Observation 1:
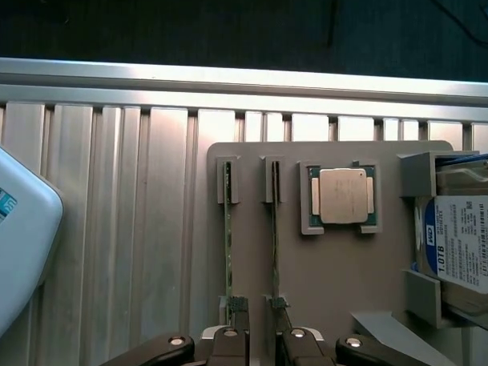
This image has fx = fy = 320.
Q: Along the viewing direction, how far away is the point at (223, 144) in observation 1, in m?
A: Estimated at 0.259 m.
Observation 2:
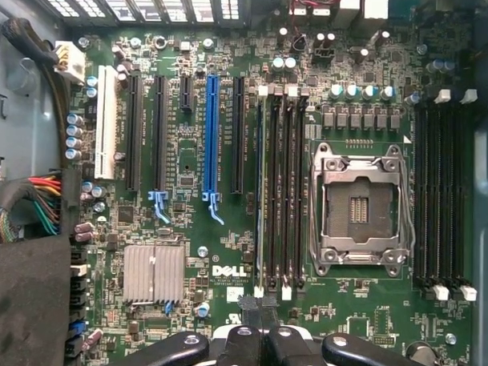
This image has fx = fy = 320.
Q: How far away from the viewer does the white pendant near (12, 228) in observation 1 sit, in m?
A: The camera is 0.216 m from the white pendant near (12, 228) in observation 1.
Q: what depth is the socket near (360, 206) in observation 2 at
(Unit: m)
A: About 0.246 m from the camera.
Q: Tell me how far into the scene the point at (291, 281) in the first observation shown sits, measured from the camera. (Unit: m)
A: Maybe 0.253 m.
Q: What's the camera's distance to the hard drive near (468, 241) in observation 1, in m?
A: Its depth is about 0.197 m.
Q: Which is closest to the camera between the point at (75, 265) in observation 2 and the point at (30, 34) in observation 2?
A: It looks like the point at (30, 34) in observation 2 is nearer.
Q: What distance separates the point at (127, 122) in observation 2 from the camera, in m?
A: It's 0.241 m away.
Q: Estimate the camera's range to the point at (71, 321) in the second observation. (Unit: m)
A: It's roughly 0.232 m from the lens.
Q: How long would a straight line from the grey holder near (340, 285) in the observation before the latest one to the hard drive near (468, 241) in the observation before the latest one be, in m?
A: My estimate is 0.097 m.
